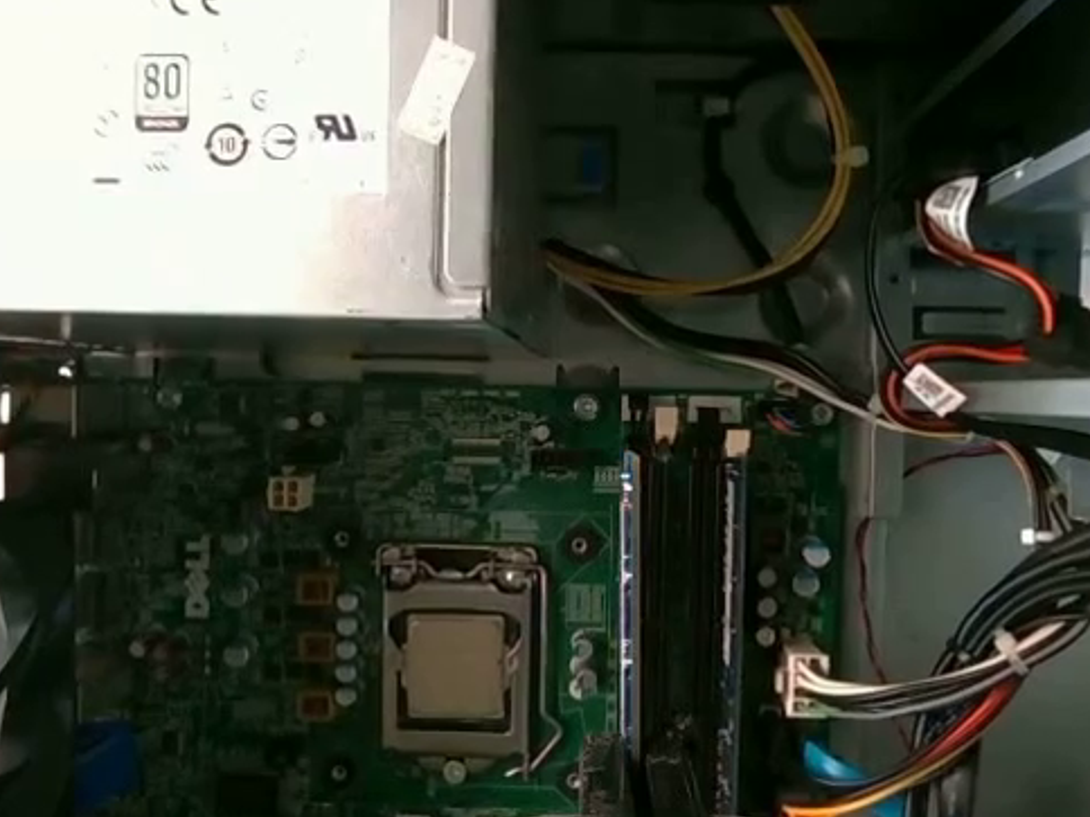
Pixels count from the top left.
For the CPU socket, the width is 1.8 inches.
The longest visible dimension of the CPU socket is 2.6 inches.
